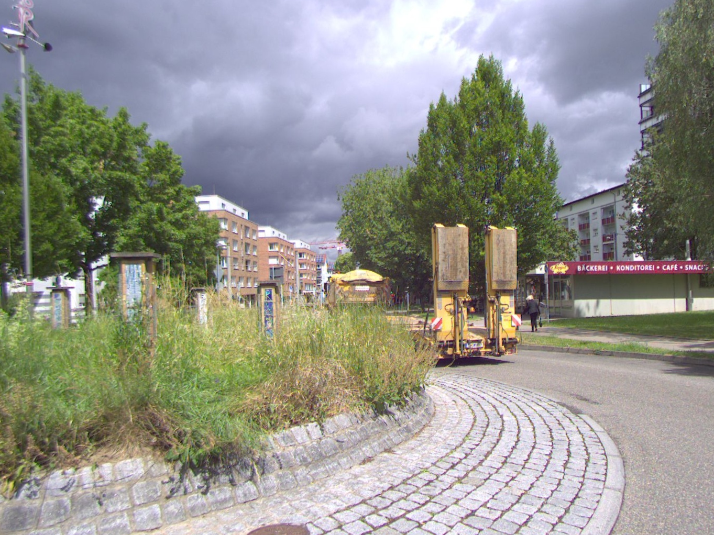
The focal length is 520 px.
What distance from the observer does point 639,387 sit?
331 inches

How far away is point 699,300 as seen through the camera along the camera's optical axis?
32.3 meters

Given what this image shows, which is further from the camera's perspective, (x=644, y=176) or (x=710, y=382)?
(x=644, y=176)

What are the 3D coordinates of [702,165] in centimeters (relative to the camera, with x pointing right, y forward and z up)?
(1215, 1774, 344)

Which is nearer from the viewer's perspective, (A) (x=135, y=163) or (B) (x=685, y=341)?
(B) (x=685, y=341)

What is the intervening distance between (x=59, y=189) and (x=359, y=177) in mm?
51439

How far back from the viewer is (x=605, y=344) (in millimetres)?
14823

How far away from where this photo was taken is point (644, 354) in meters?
13.4

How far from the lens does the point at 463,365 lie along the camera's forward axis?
1193 centimetres

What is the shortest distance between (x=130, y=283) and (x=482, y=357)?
9.84m

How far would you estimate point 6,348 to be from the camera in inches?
150

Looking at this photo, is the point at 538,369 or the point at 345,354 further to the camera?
the point at 538,369

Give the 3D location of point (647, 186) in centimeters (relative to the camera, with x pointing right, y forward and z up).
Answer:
(2292, 3985, 612)

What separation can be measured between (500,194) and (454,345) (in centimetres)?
750

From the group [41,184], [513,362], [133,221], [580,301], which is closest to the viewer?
[513,362]

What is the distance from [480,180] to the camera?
1976cm

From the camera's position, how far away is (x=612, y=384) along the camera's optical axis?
868 centimetres

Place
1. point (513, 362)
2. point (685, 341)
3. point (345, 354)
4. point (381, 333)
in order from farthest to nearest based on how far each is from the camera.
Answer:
point (685, 341), point (513, 362), point (381, 333), point (345, 354)

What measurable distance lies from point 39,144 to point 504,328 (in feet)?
89.3

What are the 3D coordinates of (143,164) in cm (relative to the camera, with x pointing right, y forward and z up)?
(-1298, 3221, 602)

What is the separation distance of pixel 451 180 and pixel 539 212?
135 inches

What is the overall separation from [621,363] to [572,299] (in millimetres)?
21192

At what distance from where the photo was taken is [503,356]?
1339 centimetres
